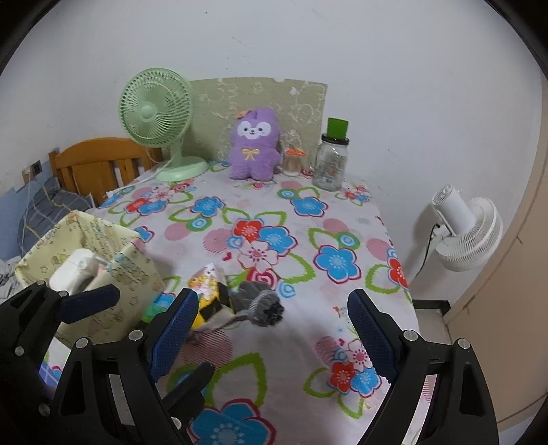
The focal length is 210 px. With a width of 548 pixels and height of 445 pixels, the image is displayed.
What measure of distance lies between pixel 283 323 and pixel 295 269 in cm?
9.2

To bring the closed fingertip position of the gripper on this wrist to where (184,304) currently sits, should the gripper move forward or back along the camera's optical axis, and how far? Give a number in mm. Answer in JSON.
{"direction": "back", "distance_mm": 35}

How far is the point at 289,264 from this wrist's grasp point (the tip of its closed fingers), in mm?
190

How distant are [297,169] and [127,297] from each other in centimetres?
52.6

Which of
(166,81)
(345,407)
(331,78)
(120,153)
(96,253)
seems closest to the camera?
(345,407)

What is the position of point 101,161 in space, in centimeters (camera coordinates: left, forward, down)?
(76.5, 66.8, -32.7)

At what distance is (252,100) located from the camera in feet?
1.77

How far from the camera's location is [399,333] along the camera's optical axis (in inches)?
2.73

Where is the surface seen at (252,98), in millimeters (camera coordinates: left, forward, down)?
(59, 535, -406)

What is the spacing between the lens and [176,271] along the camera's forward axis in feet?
0.94

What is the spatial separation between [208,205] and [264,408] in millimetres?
388

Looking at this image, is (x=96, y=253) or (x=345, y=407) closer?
(x=345, y=407)

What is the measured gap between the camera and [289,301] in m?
0.27

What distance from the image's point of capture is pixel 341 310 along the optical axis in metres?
0.26

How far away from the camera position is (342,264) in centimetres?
32.3

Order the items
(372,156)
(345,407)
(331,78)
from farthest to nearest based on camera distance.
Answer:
1. (372,156)
2. (331,78)
3. (345,407)

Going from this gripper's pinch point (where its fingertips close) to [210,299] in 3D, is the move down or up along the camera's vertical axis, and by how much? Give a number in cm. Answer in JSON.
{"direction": "down", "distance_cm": 3.4}

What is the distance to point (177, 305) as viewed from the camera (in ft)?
0.30

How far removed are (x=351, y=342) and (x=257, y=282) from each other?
0.14 metres

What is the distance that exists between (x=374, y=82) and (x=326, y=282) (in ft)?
1.88

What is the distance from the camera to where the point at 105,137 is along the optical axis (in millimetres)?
624

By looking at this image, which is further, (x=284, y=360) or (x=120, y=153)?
(x=120, y=153)

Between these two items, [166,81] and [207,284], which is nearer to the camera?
[207,284]

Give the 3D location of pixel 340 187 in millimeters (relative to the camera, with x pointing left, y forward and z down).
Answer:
(-188, 552, -129)

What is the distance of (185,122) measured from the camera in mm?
427

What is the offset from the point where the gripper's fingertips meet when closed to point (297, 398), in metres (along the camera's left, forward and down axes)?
(-0.025, 0.036, 0.130)

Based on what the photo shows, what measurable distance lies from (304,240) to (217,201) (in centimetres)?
21.4
